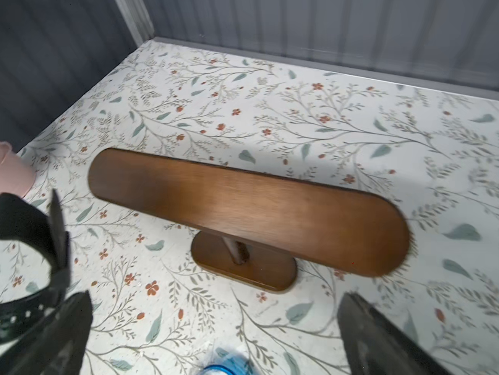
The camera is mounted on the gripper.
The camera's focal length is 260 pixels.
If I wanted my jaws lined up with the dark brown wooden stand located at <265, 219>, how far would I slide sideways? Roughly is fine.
3 cm to the right.
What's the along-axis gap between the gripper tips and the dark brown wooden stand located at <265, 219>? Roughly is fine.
8 cm ahead.
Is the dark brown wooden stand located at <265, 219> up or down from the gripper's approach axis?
Move the gripper down.
